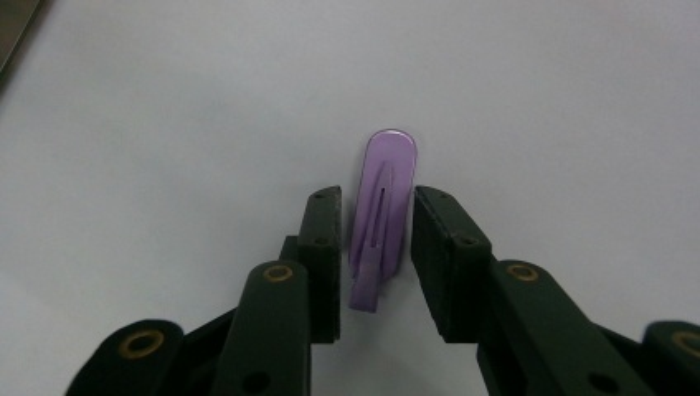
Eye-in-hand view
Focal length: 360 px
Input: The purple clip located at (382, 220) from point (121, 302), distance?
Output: Around 9.0cm
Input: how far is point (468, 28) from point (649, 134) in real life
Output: Around 6.2cm
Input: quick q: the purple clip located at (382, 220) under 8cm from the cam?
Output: No
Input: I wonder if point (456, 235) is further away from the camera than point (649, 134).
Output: No
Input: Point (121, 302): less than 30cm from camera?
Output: Yes
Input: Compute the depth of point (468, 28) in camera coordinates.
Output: Around 10.7cm
